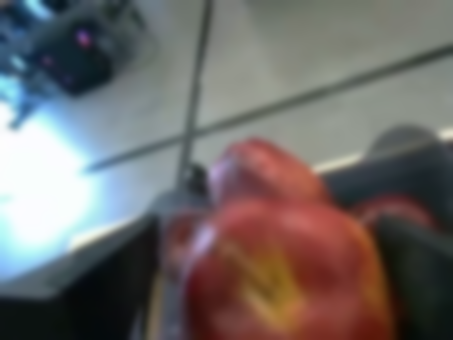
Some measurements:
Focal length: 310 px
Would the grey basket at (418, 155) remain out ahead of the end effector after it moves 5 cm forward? yes
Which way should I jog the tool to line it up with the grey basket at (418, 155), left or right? right
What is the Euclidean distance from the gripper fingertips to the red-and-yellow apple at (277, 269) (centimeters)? 3.5 cm
